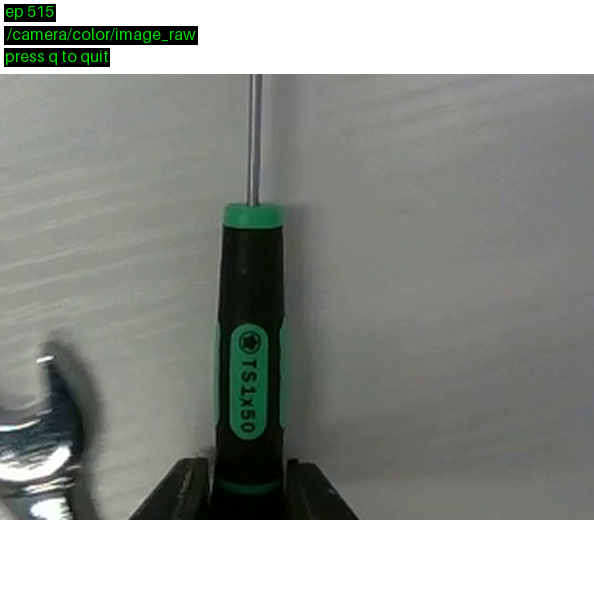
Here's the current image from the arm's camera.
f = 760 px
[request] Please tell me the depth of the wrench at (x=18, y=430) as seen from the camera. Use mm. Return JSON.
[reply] {"value_mm": 146}
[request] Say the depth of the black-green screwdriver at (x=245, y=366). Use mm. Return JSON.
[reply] {"value_mm": 130}
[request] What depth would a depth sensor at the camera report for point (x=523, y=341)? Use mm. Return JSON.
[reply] {"value_mm": 145}
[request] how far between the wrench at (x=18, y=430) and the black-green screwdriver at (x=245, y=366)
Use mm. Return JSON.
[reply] {"value_mm": 51}
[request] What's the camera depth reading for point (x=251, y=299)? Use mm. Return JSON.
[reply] {"value_mm": 129}
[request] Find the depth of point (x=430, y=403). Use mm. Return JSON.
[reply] {"value_mm": 148}
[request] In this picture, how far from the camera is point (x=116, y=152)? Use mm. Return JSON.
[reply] {"value_mm": 134}
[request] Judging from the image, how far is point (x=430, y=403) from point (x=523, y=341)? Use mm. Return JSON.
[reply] {"value_mm": 21}
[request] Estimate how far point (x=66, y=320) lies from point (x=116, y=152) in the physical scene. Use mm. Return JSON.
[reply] {"value_mm": 33}
